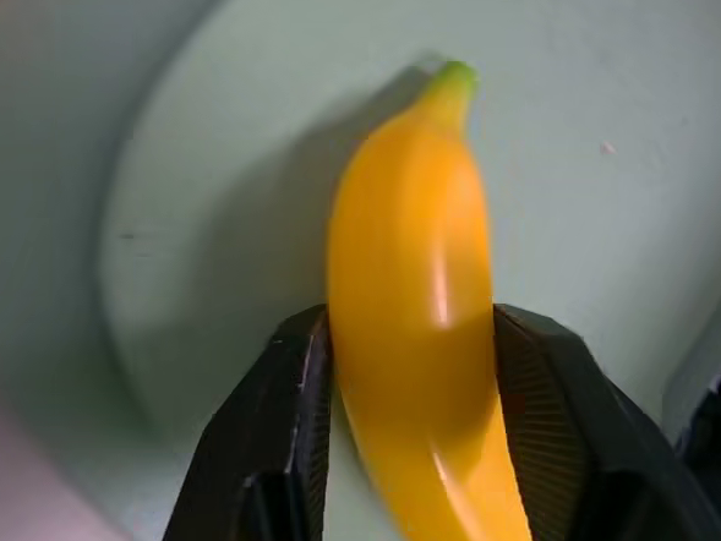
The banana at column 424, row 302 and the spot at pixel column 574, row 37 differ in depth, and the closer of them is the banana at column 424, row 302.
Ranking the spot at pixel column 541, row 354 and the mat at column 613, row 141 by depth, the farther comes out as the mat at column 613, row 141.
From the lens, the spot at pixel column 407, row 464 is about 3.6 inches away.
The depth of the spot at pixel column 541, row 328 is 3.3 inches.
